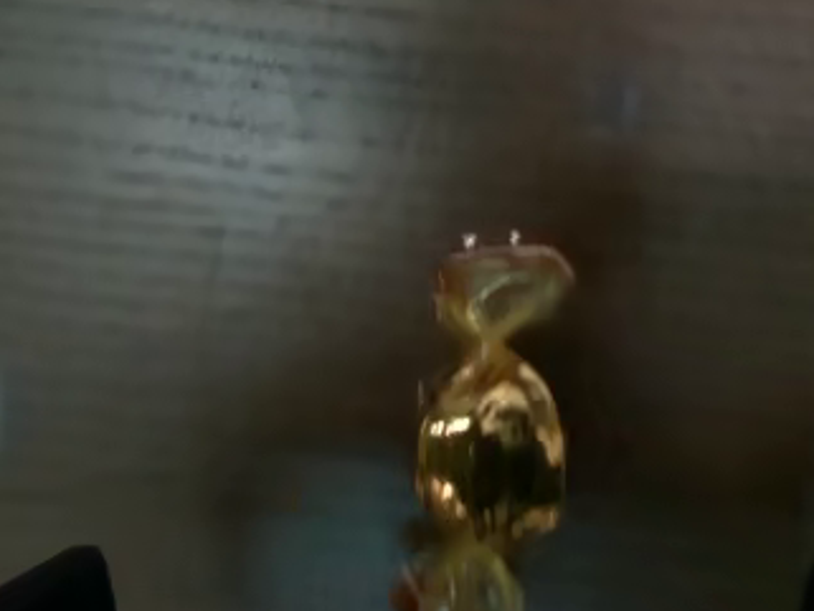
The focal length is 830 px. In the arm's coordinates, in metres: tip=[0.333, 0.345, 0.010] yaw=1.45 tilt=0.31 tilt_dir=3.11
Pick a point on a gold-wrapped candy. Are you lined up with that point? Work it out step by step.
Gold-wrapped candy: at (493, 437)
Going straight down, the gripper lands at: (469, 521)
Error right in the image ~ 0.004 m
Error up in the image ~ 0.013 m
Image right, in the arm's axes = (cos(yaw), sin(yaw)) = (cos(1.45), sin(1.45)) = (0.121, 0.993)
Image up, in the arm's axes = (-sin(yaw), cos(yaw)) = (-0.993, 0.121)
Move = error right * image right + error up * image up = 0.004 * (0.121, 0.993) + 0.013 * (-0.993, 0.121) = (-0.012, 0.006) m
Target = tip + move = (0.333, 0.345) + (-0.012, 0.006) = (0.321, 0.351) m
Length of the move = sqrt((-0.012)**2 + 0.006**2) = 0.013 m
Lined up (within 0.02 m)? 0.013 < 0.02, so yes
